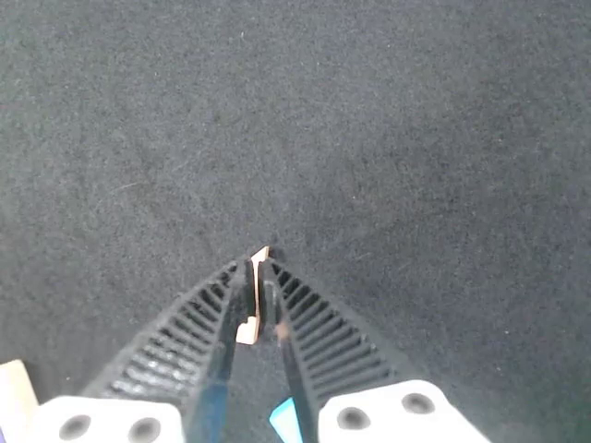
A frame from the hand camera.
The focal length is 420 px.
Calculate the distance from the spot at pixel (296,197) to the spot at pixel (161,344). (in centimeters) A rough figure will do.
8 centimetres.
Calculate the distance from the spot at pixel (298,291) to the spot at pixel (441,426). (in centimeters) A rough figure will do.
5 centimetres.
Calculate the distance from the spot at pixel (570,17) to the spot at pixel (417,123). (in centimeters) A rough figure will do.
7 centimetres.
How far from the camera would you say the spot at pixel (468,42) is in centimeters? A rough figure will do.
16 centimetres.
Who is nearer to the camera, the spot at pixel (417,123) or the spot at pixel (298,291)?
The spot at pixel (298,291).
